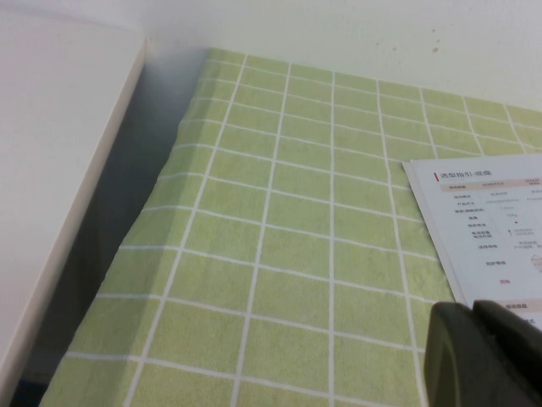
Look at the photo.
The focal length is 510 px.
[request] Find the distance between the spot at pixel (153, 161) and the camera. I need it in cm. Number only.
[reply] 69.9
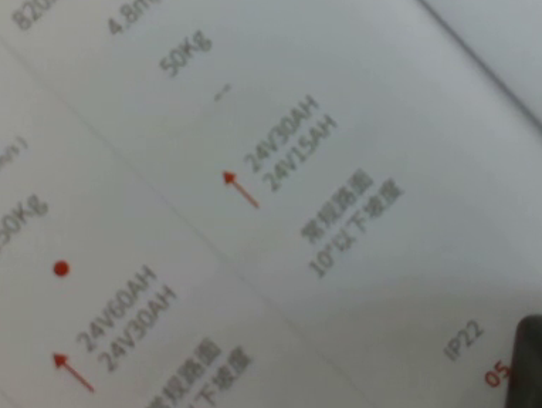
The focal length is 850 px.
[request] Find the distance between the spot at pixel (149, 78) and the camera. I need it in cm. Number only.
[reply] 11.1
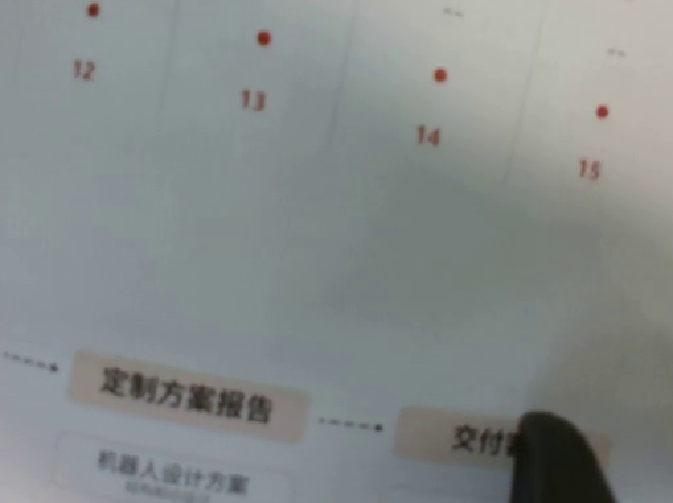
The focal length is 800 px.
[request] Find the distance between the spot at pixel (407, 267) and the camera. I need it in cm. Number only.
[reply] 11.6
